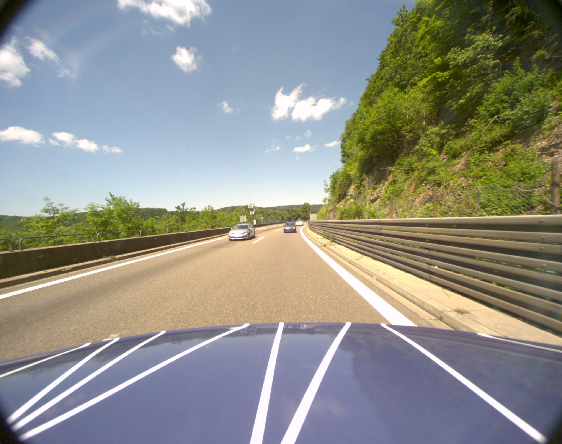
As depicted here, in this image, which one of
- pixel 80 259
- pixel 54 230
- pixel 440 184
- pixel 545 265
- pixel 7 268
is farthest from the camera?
pixel 54 230

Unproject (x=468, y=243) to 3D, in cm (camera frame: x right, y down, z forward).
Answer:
(288, 29, 306)

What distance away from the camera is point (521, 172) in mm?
4918

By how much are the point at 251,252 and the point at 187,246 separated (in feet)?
19.6

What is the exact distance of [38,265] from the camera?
20.9ft

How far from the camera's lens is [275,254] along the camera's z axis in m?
9.99

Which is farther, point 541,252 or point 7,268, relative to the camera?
point 7,268

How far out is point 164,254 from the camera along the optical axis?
35.3ft

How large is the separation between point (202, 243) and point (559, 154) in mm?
17960

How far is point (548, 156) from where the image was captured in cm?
573

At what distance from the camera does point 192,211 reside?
47148 millimetres

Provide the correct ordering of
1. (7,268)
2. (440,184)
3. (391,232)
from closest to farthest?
1. (391,232)
2. (7,268)
3. (440,184)

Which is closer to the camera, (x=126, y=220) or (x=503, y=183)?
(x=503, y=183)

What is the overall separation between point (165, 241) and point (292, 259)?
9.27 m

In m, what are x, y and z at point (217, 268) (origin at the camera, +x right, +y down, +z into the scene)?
(-2.39, 1.64, 7.31)

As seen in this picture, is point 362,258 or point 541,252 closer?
point 541,252

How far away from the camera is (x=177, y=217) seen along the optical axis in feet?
124

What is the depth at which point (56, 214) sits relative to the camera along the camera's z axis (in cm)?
1355

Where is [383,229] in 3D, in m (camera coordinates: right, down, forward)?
(3.02, 0.16, 5.90)

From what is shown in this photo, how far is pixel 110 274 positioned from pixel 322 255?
8.48m

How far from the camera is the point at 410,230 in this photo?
4.50 m

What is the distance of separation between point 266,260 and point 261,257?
0.92 m

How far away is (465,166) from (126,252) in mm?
16825
